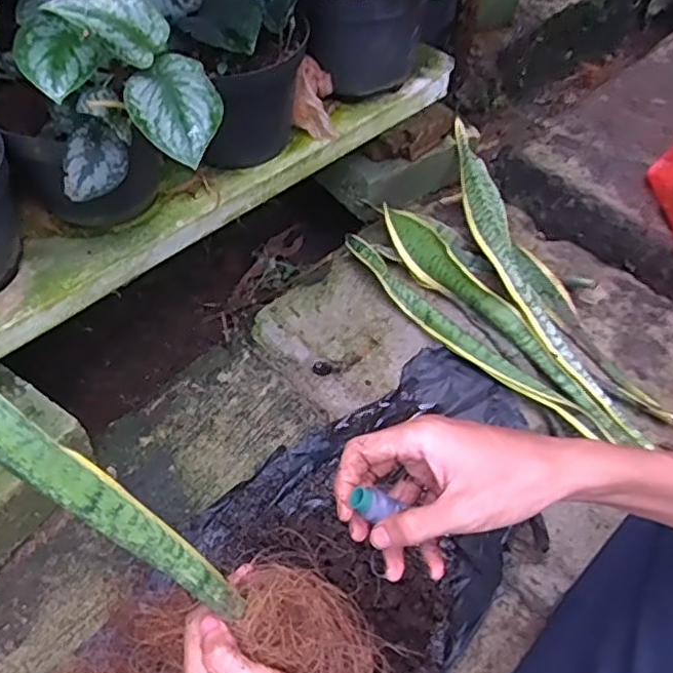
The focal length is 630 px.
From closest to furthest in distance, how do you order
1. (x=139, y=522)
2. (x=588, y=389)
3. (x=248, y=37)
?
(x=139, y=522) < (x=248, y=37) < (x=588, y=389)

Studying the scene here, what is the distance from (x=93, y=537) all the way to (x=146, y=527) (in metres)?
0.399

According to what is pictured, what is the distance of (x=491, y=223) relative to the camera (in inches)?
34.72

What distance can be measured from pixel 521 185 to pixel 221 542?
29.98 inches

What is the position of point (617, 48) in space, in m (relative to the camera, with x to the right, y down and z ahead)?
(0.641, -0.659, 1.591)

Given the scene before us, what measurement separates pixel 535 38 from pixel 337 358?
99.8cm

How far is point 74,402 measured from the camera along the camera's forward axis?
847mm

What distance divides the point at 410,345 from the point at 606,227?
420 millimetres

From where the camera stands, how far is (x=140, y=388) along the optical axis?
0.870 metres

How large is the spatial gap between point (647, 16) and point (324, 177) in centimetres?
110.5

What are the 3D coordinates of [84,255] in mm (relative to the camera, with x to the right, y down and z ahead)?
(-274, -85, 661)

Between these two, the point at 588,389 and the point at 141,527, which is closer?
the point at 141,527

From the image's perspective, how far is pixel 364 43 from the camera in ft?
2.572

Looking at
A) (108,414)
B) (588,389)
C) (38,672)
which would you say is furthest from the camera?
(108,414)

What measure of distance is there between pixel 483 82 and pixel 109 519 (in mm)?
1244

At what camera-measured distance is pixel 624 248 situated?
997 millimetres

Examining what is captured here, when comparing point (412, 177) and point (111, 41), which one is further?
point (412, 177)

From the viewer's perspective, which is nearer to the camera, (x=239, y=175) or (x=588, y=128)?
(x=239, y=175)

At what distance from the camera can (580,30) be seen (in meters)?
1.522

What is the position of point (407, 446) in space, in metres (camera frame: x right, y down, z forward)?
(0.039, 0.064, 0.358)

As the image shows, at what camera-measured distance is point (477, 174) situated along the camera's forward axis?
916mm

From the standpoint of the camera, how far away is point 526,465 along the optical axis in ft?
1.129

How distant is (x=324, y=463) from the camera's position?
68.3cm
